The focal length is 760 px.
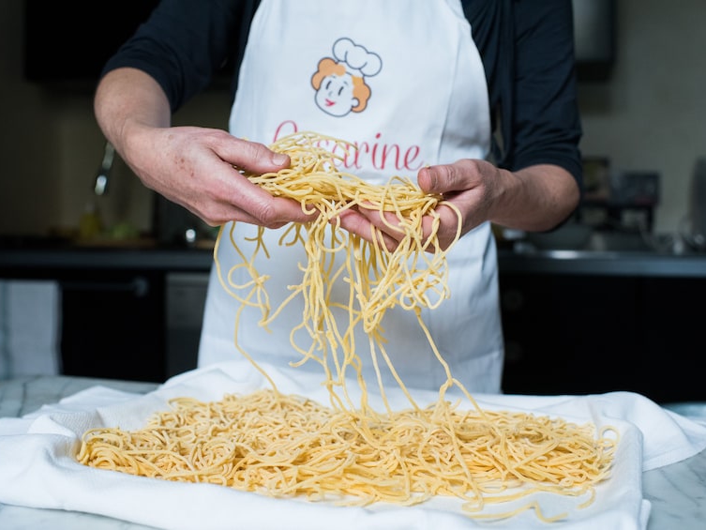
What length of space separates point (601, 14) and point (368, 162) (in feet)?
5.43

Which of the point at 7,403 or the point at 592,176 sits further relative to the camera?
the point at 592,176

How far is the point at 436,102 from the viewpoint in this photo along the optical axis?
1.05 metres

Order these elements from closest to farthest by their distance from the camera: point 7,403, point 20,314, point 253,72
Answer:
point 7,403 → point 253,72 → point 20,314

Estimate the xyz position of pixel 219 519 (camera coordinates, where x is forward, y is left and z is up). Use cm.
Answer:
(52, 9, -17)

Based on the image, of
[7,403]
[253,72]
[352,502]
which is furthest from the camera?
[253,72]

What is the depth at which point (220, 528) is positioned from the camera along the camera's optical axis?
0.51 meters

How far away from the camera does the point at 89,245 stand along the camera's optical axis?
7.85 ft

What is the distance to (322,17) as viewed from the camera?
1.06m

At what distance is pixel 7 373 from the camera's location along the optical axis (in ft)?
7.17

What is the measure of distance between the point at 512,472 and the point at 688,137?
2223 mm

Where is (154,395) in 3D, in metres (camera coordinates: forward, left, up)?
(0.83, 0.22, -0.14)

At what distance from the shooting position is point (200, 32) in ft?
3.57

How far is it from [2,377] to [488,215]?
1792 mm

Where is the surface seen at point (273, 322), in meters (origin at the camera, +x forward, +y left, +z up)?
(1.05, 0.11, -0.08)

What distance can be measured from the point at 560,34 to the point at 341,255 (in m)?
0.46

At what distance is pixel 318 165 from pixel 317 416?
0.26 m

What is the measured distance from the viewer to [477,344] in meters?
1.10

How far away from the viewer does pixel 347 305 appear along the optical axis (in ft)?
3.33

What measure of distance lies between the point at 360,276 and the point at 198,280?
134 centimetres

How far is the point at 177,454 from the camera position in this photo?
2.15ft

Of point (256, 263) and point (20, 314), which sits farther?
point (20, 314)
